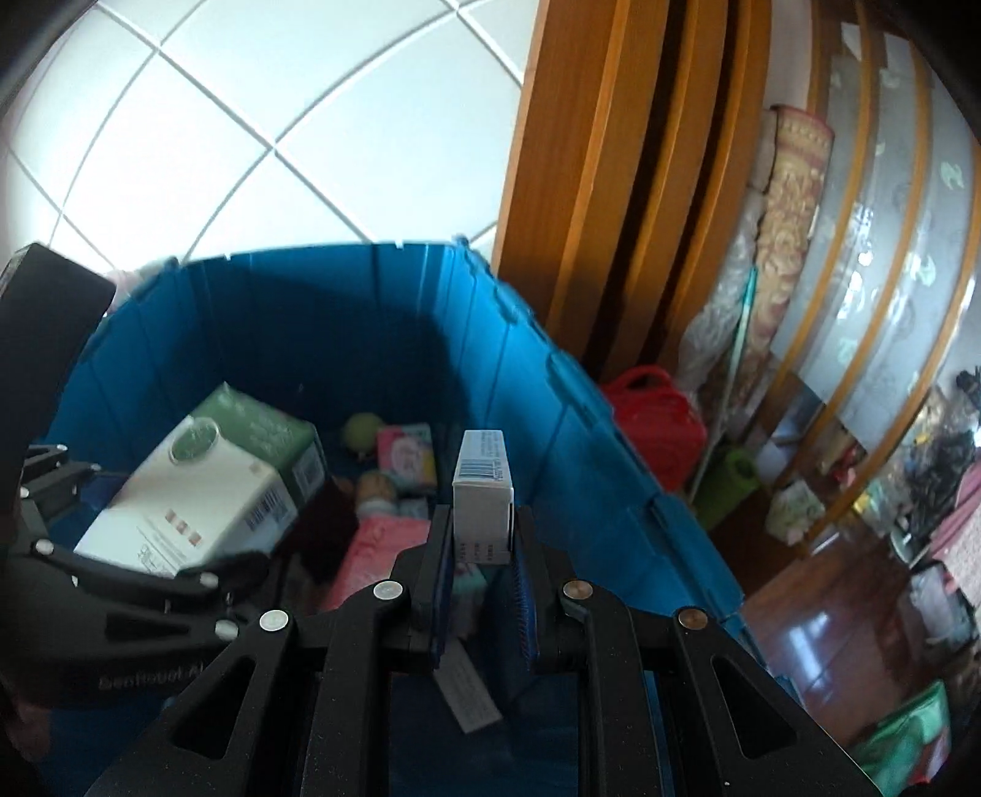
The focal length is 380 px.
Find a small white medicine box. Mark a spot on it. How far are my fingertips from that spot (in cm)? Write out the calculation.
Where the fingertips would meet: pixel (488, 521), depth ≈ 12.9 cm
Small white medicine box: pixel (482, 490), depth ≈ 10.4 cm
Forward = object depth − fingertip depth = 10.4 − 12.9 = -2.5 cm
Right of the fingertips ≈ -0.2 cm
Down from the fingertips ≈ -1.6 cm
Distance = √(forward² + right² + down²) = √((-2.5)² + (-0.2)² + (-1.6)²) = 3.0 cm
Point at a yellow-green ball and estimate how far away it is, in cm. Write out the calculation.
Pixel: (362, 429)
Edge pixels: (353, 454), (368, 412)
Apparent size = √((368 − 353)² + (454 − 412)²) = 45 px
Actual size ≈ 6.3 cm
Distance = focal length × actual size ÷ apparent size = 380 × 6.3 ÷ 45 = 53.2 cm
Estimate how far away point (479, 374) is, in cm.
34.1
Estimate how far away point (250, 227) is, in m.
0.545
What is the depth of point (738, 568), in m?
0.910
